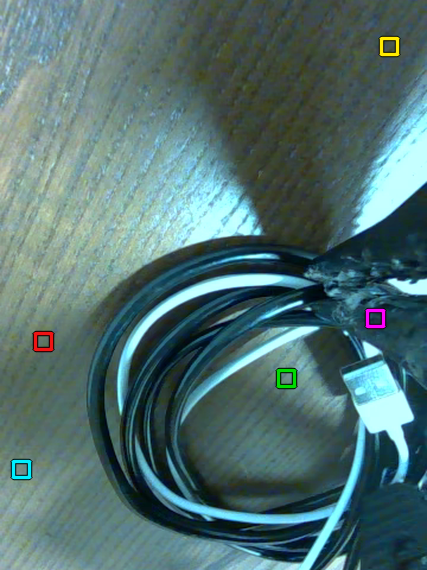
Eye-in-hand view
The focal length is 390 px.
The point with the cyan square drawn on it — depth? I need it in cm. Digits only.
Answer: 12.1
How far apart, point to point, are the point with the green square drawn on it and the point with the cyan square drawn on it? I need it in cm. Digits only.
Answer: 9.0
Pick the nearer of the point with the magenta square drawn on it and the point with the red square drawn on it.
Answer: point with the magenta square drawn on it
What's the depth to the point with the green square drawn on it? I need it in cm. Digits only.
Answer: 11.7
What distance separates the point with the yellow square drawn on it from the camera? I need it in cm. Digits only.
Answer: 8.2
